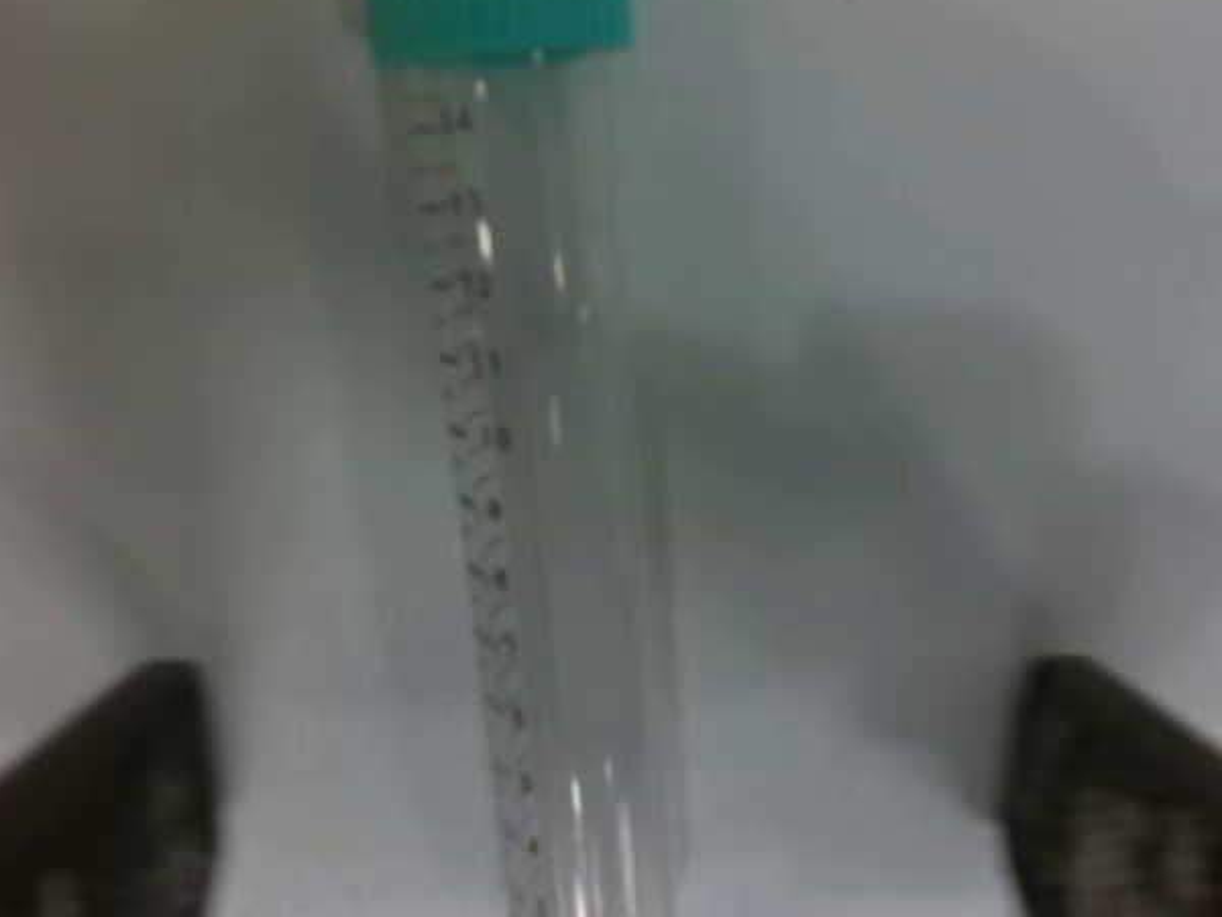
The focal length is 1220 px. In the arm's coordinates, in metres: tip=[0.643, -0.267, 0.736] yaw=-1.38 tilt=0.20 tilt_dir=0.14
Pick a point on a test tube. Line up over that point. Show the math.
Test tube: at (550, 451)
Spot straight below the gripper: (609, 712)
Error right in the picture ≈ -0.006 m
Error up in the picture ≈ 0.028 m
Picture right, in the arm's axes = (cos(yaw), sin(yaw)) = (cos(-1.38), sin(-1.38)) = (0.190, -0.982)
Picture up, in the arm's axes = (-sin(yaw), cos(yaw)) = (0.982, 0.190)
Move = error right × picture right + error up × picture up = -0.006 × (0.190, -0.982) + 0.028 × (0.982, 0.190) = (0.026, 0.011) m
Target = tip + move = (0.643, -0.267) + (0.026, 0.011) = (0.669, -0.256) m
Length of the move = √(0.026² + 0.011²) = 0.028 m
Already lined up (within 0.02 m)? 0.028 ≥ 0.02, so no
